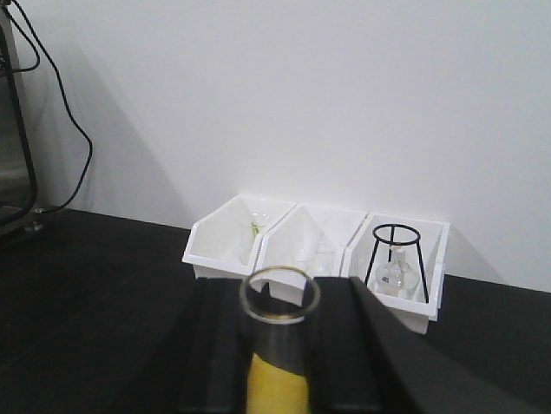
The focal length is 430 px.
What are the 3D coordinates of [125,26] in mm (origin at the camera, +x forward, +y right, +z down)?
(1009, -355, -428)

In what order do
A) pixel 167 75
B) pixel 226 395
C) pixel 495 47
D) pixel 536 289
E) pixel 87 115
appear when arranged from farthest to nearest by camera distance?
pixel 87 115, pixel 167 75, pixel 536 289, pixel 495 47, pixel 226 395

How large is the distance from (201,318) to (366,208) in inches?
33.19

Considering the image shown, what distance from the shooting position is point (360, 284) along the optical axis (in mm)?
114

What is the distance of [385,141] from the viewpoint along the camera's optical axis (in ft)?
2.791

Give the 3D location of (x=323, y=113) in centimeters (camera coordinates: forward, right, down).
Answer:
(88.3, 9.9, -19.5)

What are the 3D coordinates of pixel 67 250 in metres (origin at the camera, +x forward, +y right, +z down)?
(1.049, -0.504, 0.105)

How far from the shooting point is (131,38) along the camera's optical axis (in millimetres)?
1013

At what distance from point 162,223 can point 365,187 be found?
1.882ft

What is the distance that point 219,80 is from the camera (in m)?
0.956

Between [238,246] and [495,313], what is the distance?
0.528 metres

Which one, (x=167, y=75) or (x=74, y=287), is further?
(x=167, y=75)

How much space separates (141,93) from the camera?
1055 mm

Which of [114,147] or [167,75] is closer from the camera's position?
[167,75]

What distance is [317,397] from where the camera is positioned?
8.4 centimetres

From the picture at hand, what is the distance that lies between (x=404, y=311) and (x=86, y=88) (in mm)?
950

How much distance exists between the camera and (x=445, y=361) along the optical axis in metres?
0.081

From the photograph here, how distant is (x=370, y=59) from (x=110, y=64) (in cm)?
64.6

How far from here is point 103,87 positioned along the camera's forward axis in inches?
43.17

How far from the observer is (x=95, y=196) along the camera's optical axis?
4.089ft

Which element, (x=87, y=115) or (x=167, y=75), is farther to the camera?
(x=87, y=115)

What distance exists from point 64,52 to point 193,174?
1.546ft

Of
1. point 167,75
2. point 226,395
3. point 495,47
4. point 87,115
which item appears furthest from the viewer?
point 87,115
